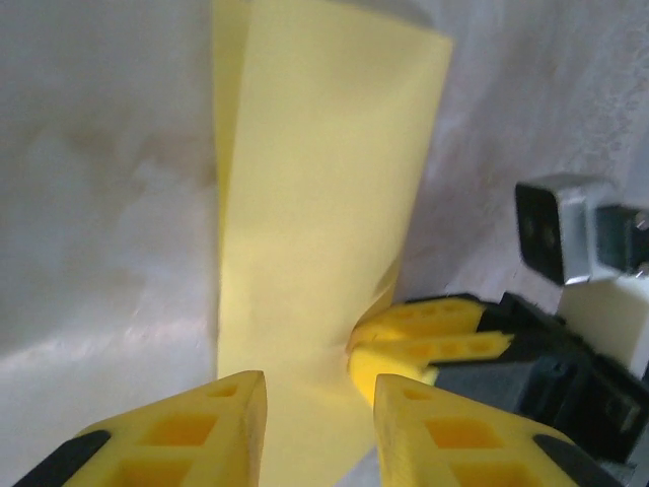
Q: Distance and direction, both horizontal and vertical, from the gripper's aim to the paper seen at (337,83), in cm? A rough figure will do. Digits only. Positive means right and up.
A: [1, 6]
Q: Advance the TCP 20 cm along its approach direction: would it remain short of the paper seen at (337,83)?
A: nope
